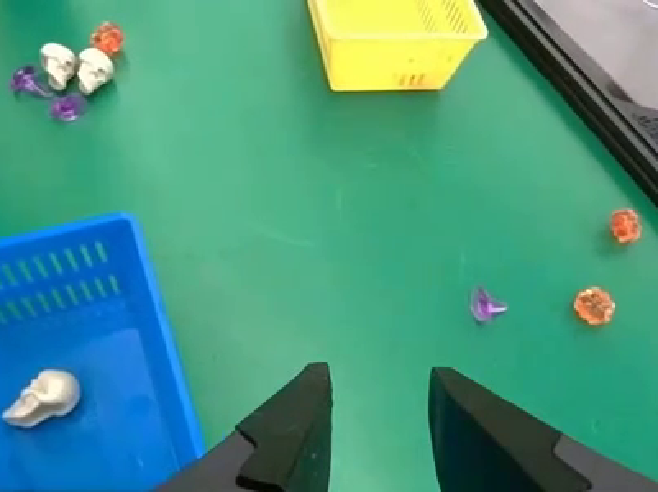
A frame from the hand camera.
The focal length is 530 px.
Q1. Keeping the white skull fixed, does the gripper need to slide rightward to come in line with it?
A1. No

Q2. Would the fingertips end up short of the white skull if the gripper moved forward exactly 300 mm?
A2. No

